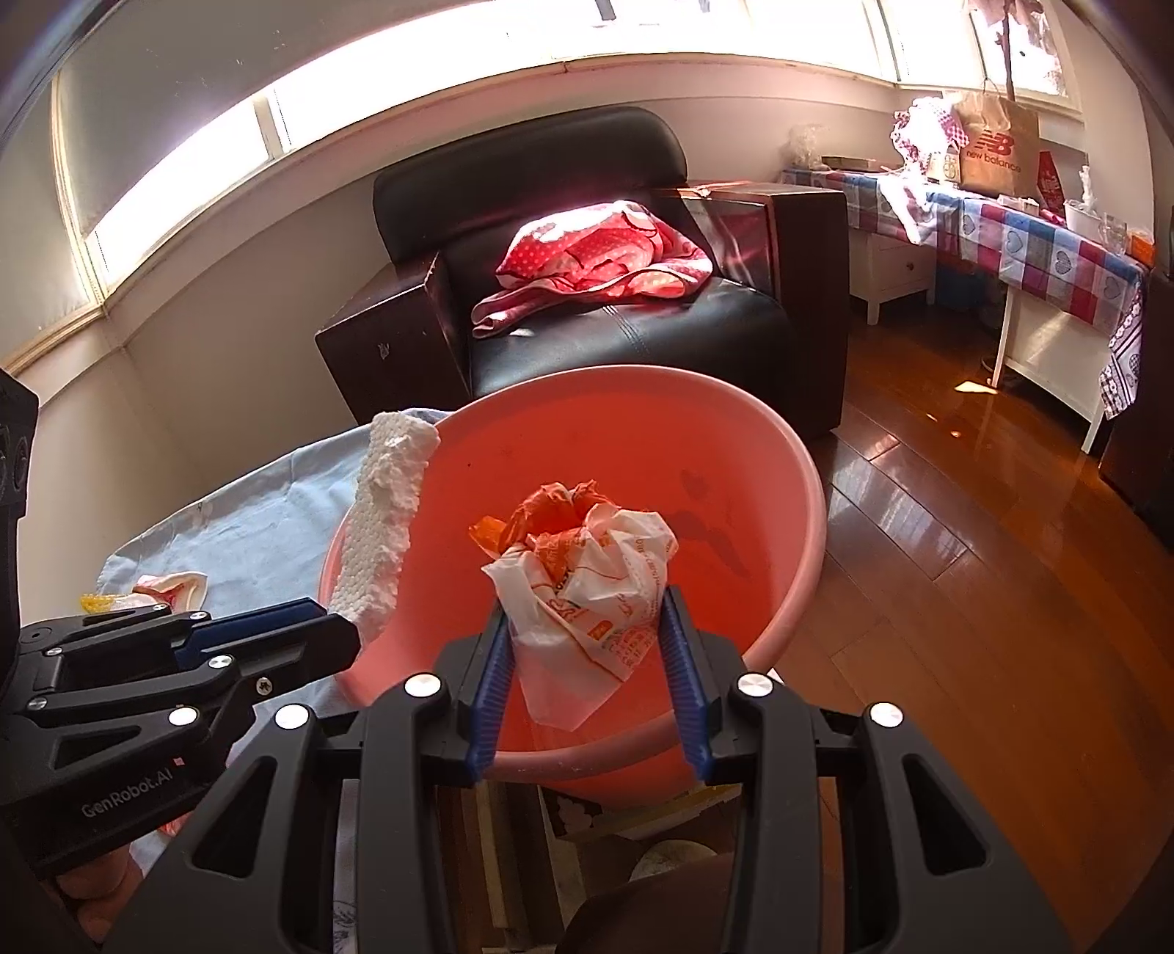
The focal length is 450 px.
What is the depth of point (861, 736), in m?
0.061
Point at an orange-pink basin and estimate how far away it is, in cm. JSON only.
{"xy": [682, 445], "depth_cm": 26.2}
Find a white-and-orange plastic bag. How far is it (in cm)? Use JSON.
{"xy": [577, 571], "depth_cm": 11.2}
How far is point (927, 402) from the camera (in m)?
0.925
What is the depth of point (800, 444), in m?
0.170
